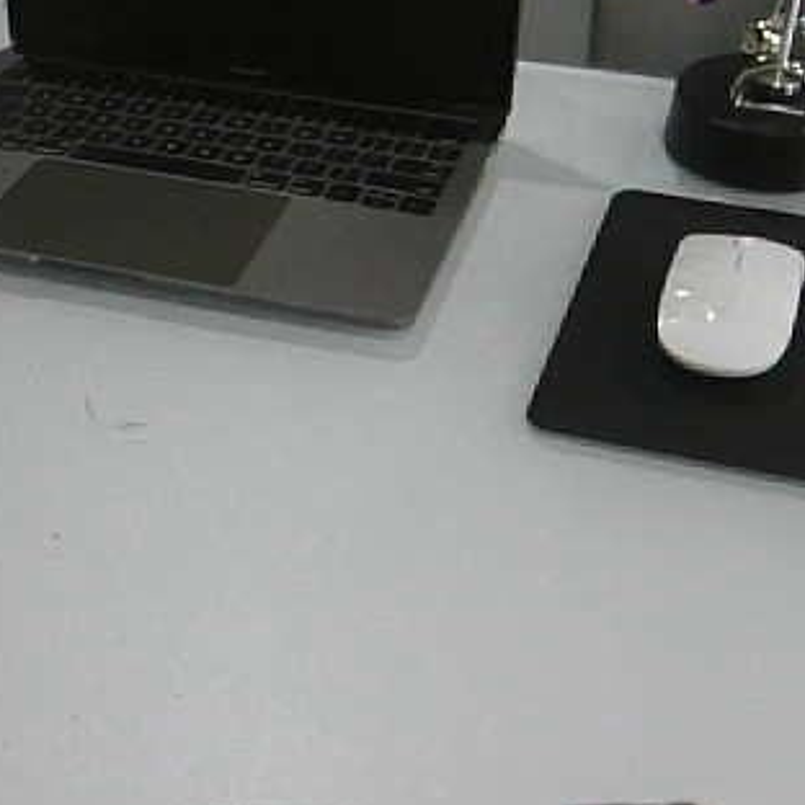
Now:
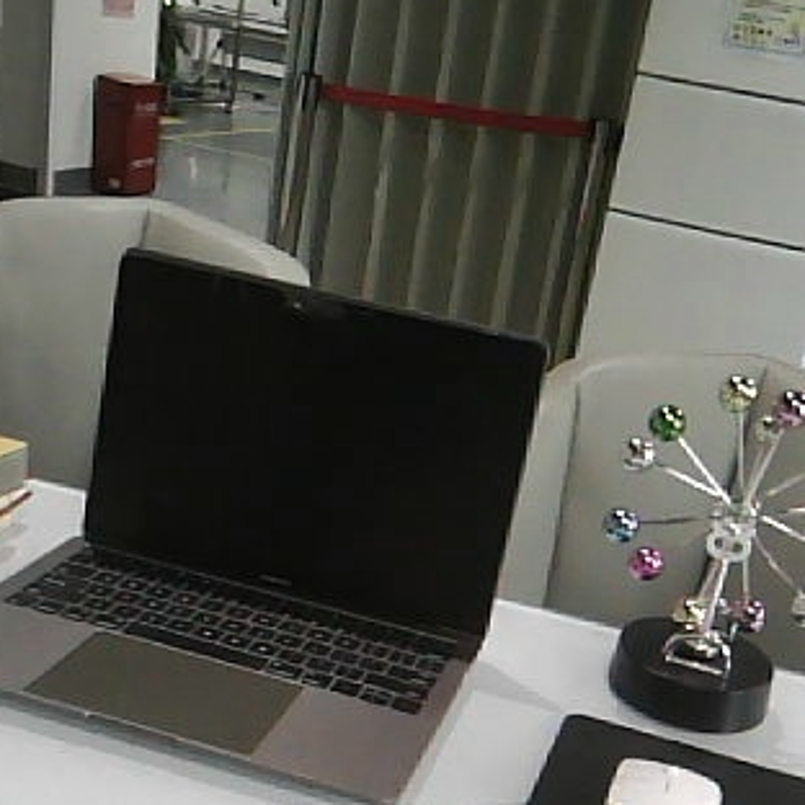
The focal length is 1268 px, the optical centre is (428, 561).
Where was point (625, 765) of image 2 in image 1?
[686, 243]
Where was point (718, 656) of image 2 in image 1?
[800, 92]
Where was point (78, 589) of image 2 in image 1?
[13, 112]
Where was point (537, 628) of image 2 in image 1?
[574, 90]
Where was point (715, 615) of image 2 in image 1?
[795, 39]
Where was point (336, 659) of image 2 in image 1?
[329, 159]
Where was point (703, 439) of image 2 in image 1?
out of view
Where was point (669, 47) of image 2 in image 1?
out of view
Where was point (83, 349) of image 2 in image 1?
out of view
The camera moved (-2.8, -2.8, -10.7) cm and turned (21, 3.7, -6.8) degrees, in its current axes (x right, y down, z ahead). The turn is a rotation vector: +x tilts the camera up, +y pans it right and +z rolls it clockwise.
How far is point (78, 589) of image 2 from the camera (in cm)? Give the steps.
In image 1: (13, 112)
Lens distortion: small
Without the rotation = (13, 112) rotated by (-21, -3.7, 6.8) degrees = (-23, 541)
Disparity in x = -23 − 78 = -101 px
Pixels from centre = -23 − 428 = -451 px
Depth = (focal length × move right − pixels from centre × move ahead) / disparity = (1268 × (-2.8) − (-451) × (-10.7)) / (-101) = (-3550.4 − 4825.7) / (-101) = -8376.1 / (-101) = 82.9 cm
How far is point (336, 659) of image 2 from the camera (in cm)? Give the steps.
In image 1: (329, 159)
Lens distortion: small
Without the rotation = (329, 159) rotated by (-21, -3.7, 6.8) degrees = (271, 621)
Disparity in x = 271 − 336 = -65 px
Pixels from centre = 271 − 428 = -157 px
Depth = (focal length × move right − pixels from centre × move ahead) / disparity = (1268 × (-2.8) − (-157) × (-10.7)) / (-65) = (-3550.4 − 1679.9) / (-65) = -5230.3 / (-65) = 80.5 cm
